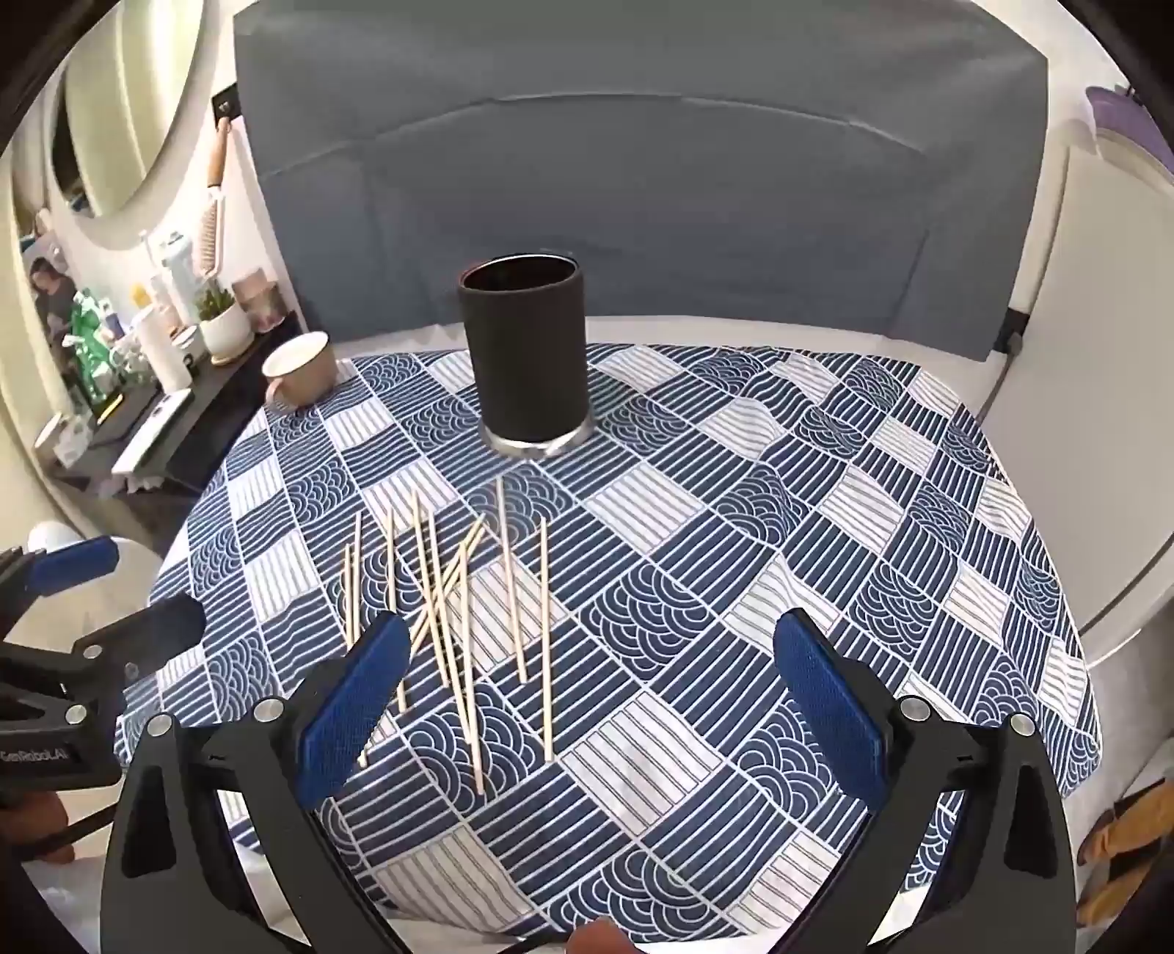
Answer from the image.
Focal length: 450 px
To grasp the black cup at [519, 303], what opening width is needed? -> 3.8 in.
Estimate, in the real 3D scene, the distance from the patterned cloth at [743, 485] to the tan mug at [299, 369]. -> 20.3 in.
